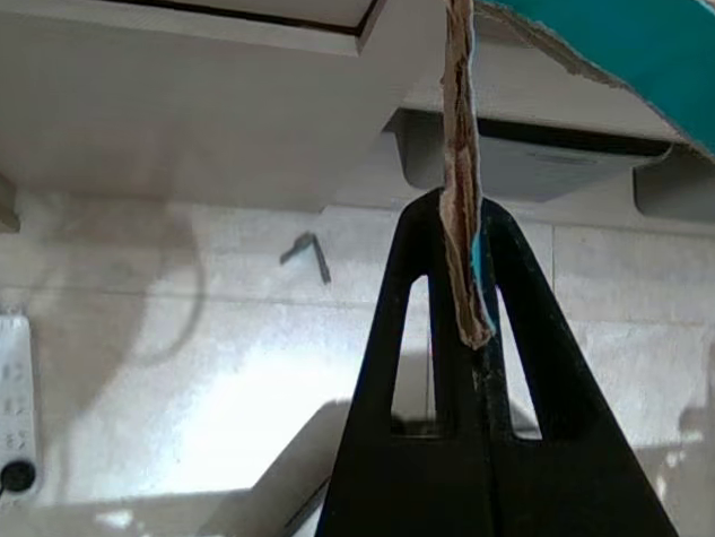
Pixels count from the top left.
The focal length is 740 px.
Q: Point (x=165, y=517) is how far from the camera?
A: Somewhere near 998 mm.
Q: Does point (x=147, y=91) appear closer to the camera than point (x=651, y=407) in this picture?
A: yes
Q: Depth ordering question: point (x=576, y=197) in front of point (x=73, y=67) relative to the camera?
A: no
Q: Tell me the distance from the camera to point (x=642, y=181).
A: That's 1083 mm.
Q: Point (x=131, y=248) is how far from the camera?
A: Approximately 1031 mm.
Q: How far is point (x=576, y=197) from point (x=131, y=248)?
A: They're about 661 mm apart.
Q: From point (x=651, y=407), how far is point (x=73, y=67)?
A: About 973 mm, straight-line.
